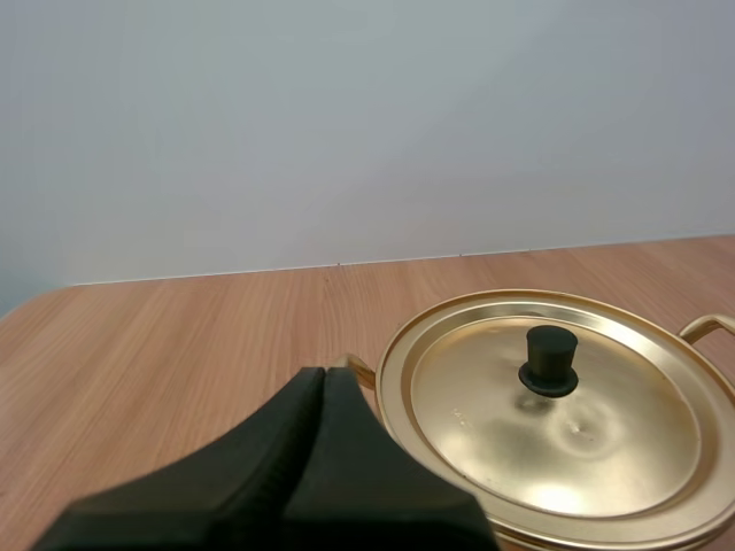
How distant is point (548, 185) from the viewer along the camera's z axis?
47.4 cm

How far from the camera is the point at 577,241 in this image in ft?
1.677

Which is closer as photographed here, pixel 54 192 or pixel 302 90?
pixel 302 90

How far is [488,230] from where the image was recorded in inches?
19.58

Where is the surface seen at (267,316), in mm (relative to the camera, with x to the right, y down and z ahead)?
(-102, 39, 421)

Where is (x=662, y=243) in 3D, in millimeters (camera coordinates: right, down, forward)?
(327, -35, 506)

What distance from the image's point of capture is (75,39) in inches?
14.88

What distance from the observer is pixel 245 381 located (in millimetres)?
341

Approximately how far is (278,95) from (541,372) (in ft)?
1.109

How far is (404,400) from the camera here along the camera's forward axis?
8.63 inches

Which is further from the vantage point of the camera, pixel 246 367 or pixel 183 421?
pixel 246 367

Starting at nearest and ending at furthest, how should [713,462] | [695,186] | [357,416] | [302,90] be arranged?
[357,416]
[713,462]
[302,90]
[695,186]

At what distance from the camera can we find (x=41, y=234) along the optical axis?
0.466 m

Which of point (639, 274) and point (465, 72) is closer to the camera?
point (465, 72)

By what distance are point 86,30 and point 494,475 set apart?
456mm

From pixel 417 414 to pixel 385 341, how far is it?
0.539ft

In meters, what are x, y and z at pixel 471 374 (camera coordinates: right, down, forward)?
(0.049, 0.052, 0.231)

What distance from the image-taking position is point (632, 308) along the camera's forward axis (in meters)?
0.400

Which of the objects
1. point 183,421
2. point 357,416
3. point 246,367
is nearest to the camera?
point 357,416

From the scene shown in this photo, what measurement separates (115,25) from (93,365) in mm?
287

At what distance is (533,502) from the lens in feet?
0.549

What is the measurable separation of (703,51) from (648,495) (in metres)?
0.437

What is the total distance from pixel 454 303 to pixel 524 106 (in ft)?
0.824
